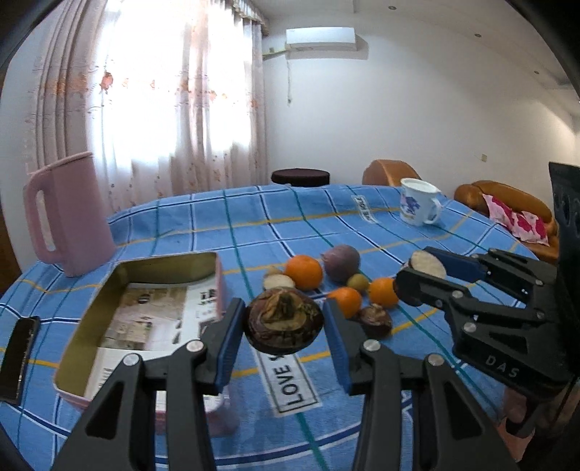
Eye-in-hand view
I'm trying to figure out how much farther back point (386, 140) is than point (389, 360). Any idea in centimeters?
About 209.5 cm.
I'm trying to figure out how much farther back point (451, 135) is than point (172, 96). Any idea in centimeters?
About 84.4 cm.
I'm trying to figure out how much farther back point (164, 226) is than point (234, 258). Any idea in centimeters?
About 8.0 cm.
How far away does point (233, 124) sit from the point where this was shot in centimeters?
About 185.1 cm.
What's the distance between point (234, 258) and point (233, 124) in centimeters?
About 197.0 cm.
